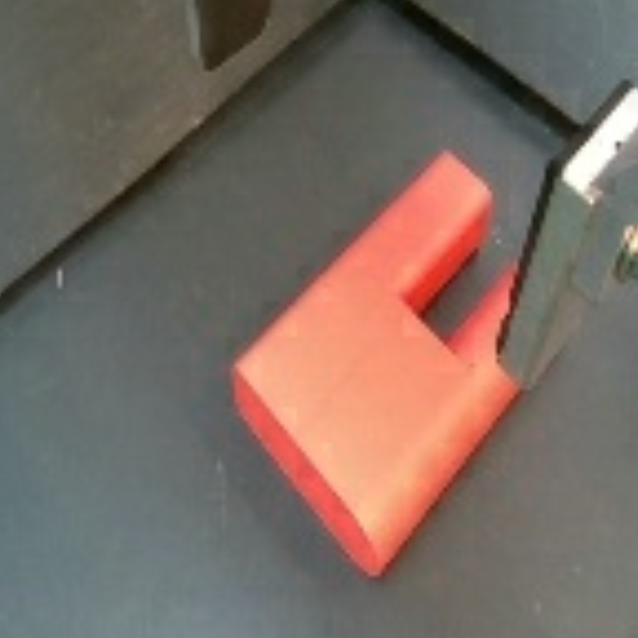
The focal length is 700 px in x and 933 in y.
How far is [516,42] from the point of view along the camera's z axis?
28.8 centimetres

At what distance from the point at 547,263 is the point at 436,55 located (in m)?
0.208

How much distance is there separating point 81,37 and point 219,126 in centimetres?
6.1

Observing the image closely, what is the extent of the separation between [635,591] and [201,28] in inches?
6.68

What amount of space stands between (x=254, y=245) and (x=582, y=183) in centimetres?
16.6

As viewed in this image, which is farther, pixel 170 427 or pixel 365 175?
pixel 365 175

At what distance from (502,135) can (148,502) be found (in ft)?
0.587

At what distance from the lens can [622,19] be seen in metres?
0.269

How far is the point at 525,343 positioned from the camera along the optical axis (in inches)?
5.22

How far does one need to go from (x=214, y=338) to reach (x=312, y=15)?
4.96 inches

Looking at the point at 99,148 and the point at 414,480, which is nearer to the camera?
the point at 414,480

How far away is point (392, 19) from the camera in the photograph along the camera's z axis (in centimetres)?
32.0

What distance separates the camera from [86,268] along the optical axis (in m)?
0.255

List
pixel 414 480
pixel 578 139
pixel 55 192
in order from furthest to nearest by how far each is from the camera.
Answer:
pixel 55 192 → pixel 414 480 → pixel 578 139

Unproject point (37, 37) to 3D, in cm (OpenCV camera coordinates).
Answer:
(-9.9, -7.4, 24.2)

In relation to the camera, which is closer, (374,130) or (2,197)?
(2,197)

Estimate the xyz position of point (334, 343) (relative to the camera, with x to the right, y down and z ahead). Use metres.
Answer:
(0.005, 0.006, 0.213)

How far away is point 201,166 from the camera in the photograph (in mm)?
278

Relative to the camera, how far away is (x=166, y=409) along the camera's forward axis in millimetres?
230

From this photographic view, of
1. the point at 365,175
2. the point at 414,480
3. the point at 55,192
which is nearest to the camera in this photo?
the point at 414,480

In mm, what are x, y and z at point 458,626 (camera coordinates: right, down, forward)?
(40, 66, 200)

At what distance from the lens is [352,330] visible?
216mm

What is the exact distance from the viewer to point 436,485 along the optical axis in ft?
0.659
